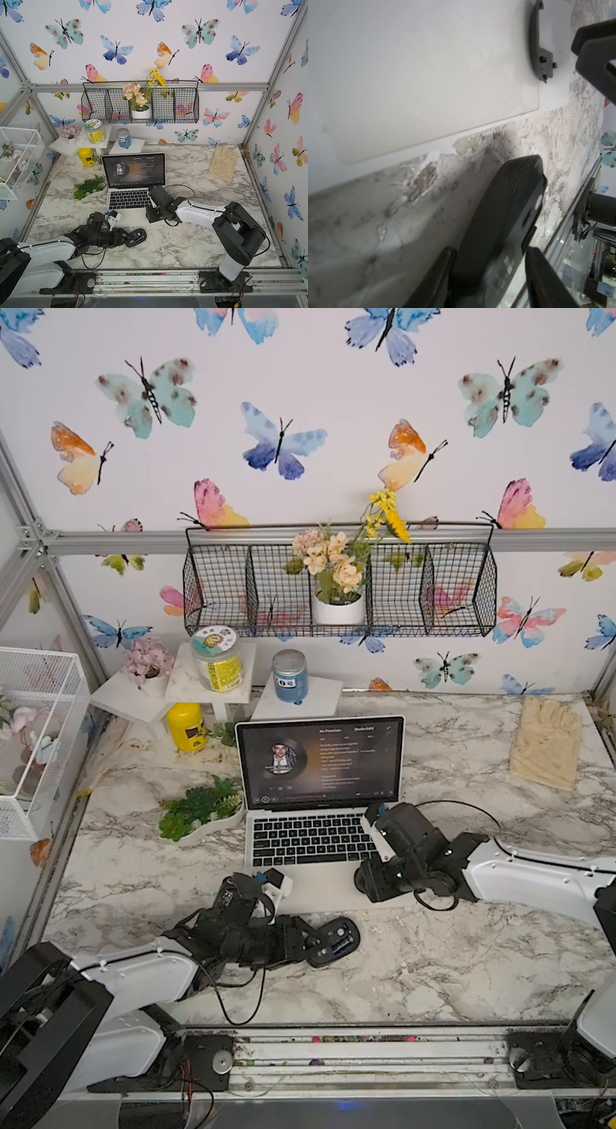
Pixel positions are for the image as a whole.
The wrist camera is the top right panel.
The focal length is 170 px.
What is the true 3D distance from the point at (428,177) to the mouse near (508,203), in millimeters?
Just about 41 mm.
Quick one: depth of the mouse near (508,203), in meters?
The camera is 0.085 m from the mouse near (508,203).
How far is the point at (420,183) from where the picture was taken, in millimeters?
About 85 mm.
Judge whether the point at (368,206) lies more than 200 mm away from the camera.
no
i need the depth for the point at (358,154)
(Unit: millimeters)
61 mm, roughly.
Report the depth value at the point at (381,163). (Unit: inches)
Roughly 2.6 in.
